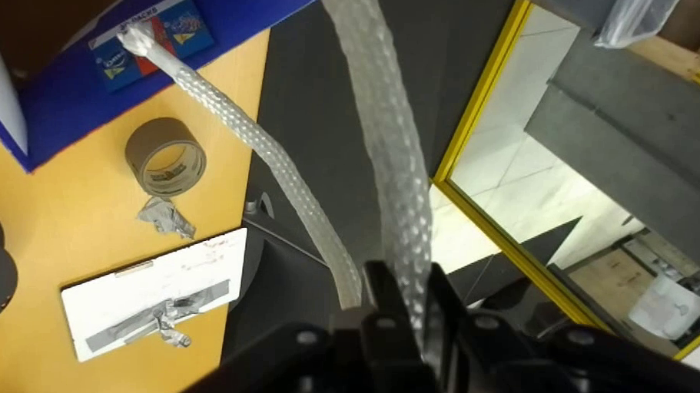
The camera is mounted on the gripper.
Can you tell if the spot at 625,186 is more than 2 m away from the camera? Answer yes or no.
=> Yes
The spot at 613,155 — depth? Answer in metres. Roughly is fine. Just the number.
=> 3.5
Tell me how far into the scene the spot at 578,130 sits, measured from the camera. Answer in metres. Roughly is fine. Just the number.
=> 3.6
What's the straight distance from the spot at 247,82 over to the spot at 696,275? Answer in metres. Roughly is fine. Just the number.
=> 3.4
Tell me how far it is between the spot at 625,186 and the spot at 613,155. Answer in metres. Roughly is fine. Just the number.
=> 0.2
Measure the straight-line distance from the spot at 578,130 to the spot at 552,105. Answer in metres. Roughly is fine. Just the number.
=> 0.2
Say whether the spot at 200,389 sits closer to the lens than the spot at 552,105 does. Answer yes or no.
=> Yes
